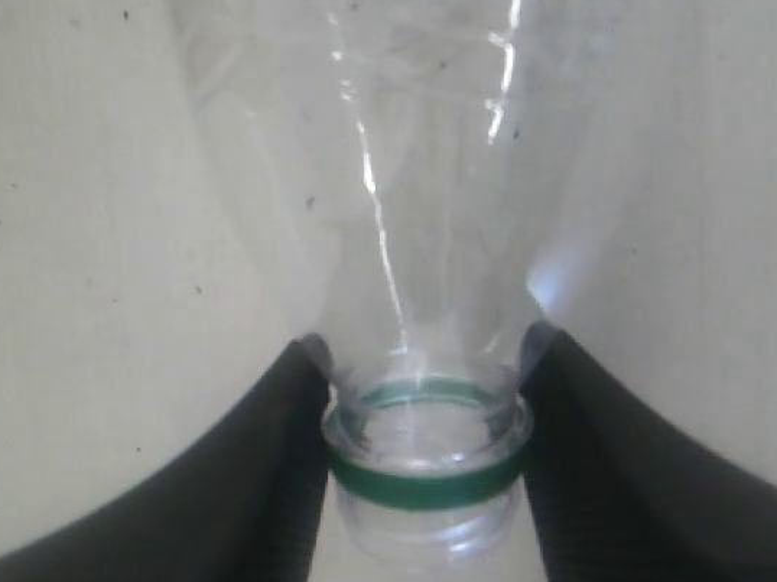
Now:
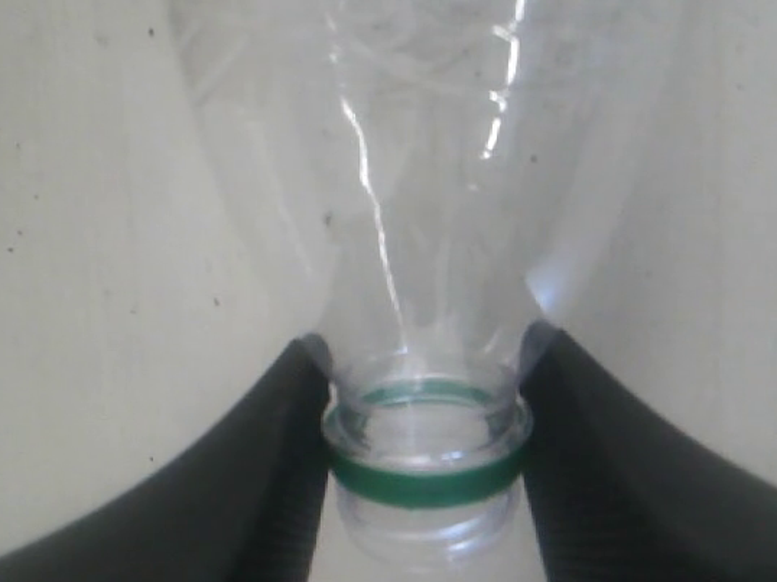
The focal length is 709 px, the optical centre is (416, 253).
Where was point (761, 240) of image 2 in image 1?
[747, 232]
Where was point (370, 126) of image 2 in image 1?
[352, 114]
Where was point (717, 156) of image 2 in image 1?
[702, 147]
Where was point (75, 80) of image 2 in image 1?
[51, 66]
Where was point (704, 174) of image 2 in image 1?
[689, 165]
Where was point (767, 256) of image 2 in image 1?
[753, 248]
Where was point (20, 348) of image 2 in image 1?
[3, 338]
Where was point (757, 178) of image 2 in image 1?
[743, 169]
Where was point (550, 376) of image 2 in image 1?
on the gripper
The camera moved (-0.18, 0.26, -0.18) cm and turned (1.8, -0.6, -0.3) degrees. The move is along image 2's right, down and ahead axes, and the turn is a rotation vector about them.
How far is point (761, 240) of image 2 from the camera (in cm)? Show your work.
In image 1: (747, 232)
Lens distortion: small
With the camera's turn undone = (747, 232) rotated by (-1.8, 0.6, 0.3) degrees = (756, 256)
Shift in y = 256 - 240 = 16 px
Pixels from centre = 256 - 253 = 3 px
Depth = (focal length * move down - pixels from centre * move ahead) / shift = (709 * 0.26 - 3 * (-0.18)) / 16 = (184.34 - (-0.54)) / 16 = 184.88 / 16 = 11.6 cm
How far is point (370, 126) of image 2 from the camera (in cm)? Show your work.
In image 1: (352, 114)
Lens distortion: small
With the camera's turn undone = (352, 114) rotated by (-1.8, 0.6, 0.3) degrees = (360, 137)
Shift in y = 137 - 126 = 11 px
Pixels from centre = 137 - 253 = -116 px
Depth = (focal length * move down - pixels from centre * move ahead) / shift = (709 * 0.26 - (-116) * (-0.18)) / 11 = (184.34 - 20.88) / 11 = 163.46 / 11 = 14.9 cm
